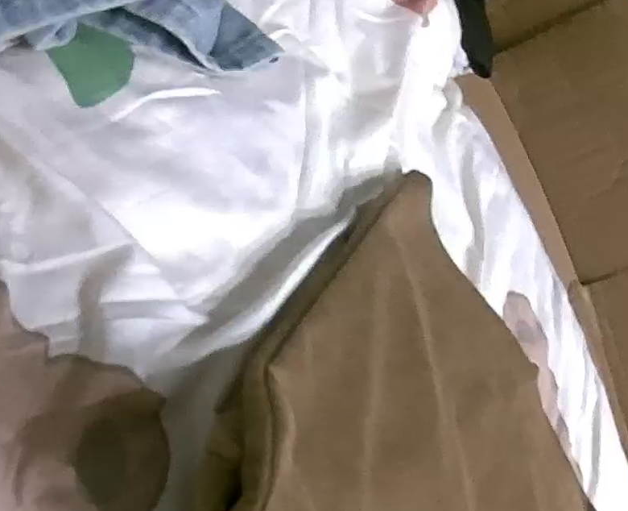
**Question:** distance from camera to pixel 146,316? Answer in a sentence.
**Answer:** The scene depth at pixel 146,316 is 216 mm.

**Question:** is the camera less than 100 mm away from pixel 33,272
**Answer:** no

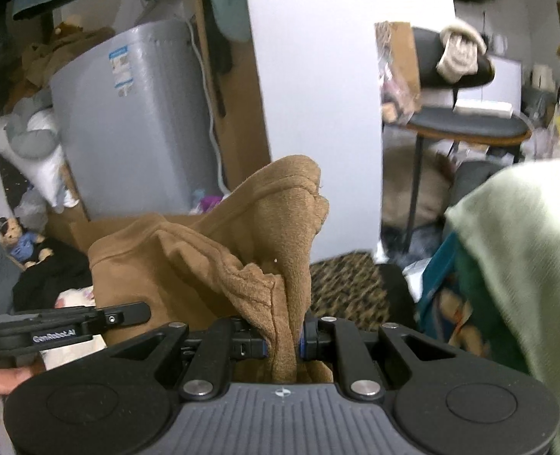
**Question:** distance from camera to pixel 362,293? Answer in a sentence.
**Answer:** The scene depth at pixel 362,293 is 544 mm.

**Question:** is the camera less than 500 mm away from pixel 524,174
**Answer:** yes

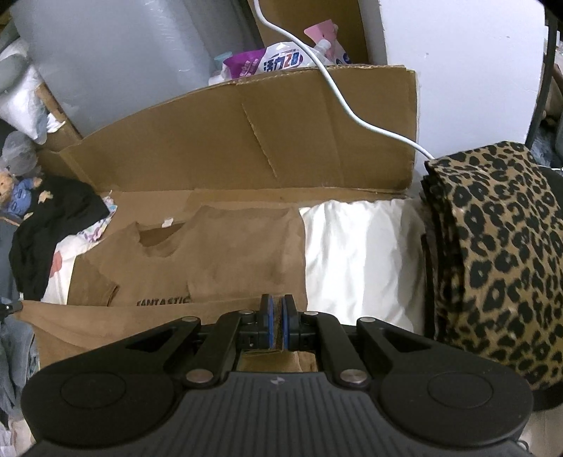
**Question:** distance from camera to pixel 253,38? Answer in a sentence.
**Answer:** The scene depth at pixel 253,38 is 519 mm.

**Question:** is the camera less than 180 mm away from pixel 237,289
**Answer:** no

